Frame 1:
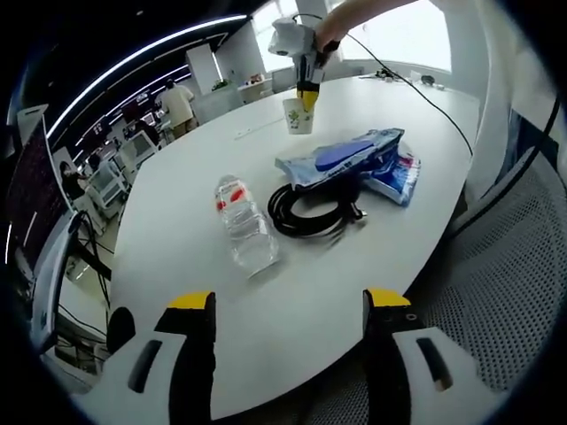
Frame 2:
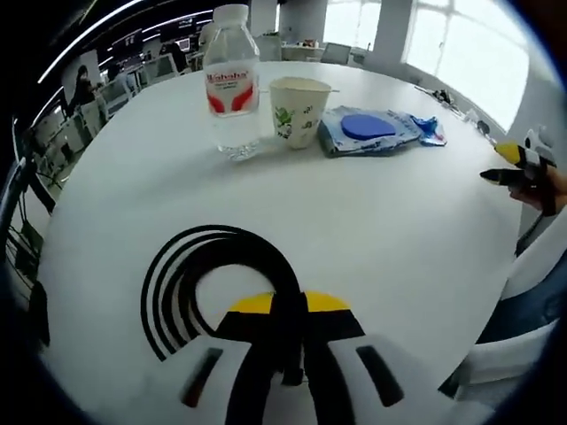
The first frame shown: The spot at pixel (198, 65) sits three hundred seventy-four centimetres from the camera.
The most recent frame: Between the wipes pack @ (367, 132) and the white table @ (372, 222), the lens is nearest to the white table.
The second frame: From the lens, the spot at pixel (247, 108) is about sixteen centimetres away.
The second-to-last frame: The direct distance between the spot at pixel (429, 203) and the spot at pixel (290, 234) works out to twenty centimetres.
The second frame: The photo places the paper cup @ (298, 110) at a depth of eighteen centimetres.
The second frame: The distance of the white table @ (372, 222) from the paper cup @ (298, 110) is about fourteen centimetres.
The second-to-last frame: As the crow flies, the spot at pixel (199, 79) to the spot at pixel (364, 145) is five hundred ninety-seven centimetres.
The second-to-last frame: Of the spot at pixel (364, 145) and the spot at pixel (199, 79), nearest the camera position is the spot at pixel (364, 145).
